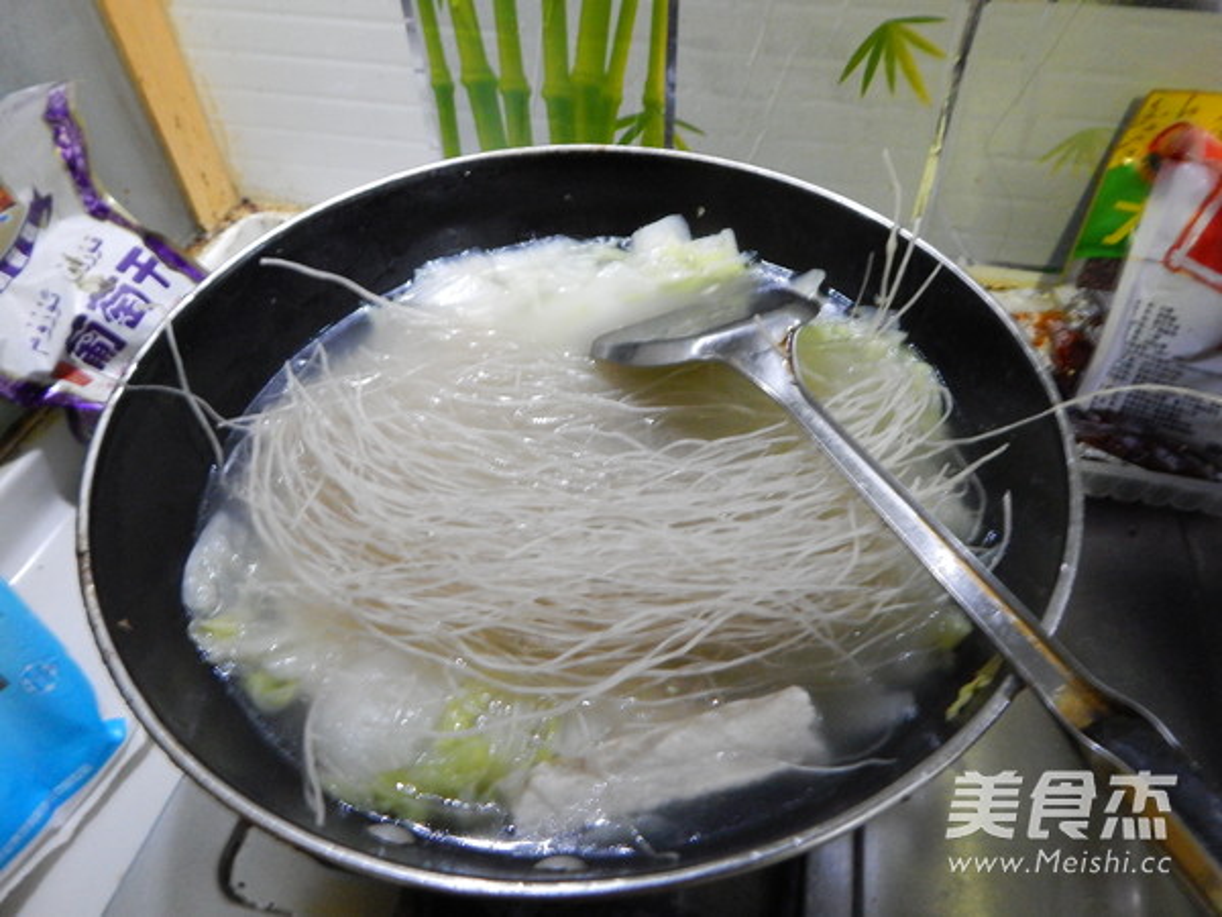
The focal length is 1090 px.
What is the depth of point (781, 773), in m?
0.349
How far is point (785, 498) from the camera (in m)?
0.409
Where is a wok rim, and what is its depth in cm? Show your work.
Location: (557, 879)
Edge pixels: (92, 610), (1070, 585)
Size in the image = √((1070 − 92)² + (610 − 585)²) = 978 px
True size ≈ 26.9 cm
Depth = focal length × true size ÷ size in the image = 1090 × 26.9 ÷ 978 = 30.0 cm
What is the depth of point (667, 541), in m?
0.395
